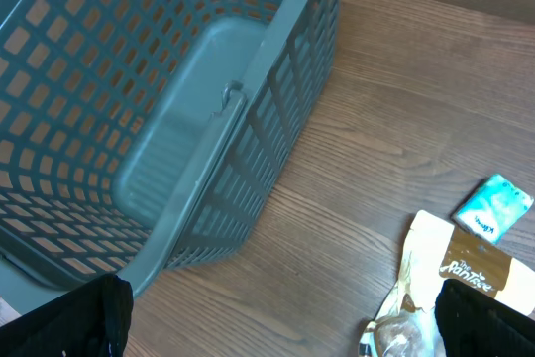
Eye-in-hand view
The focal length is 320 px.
the small teal pack lateral offset from jaws (meters; count left as positive)	-0.25
the beige snack bag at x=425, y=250 L-R distance from jaws (meters; use signs: + is left)	-0.17
the beige snack bag forward offset from the fingertips along the gripper's axis (meters)	0.22
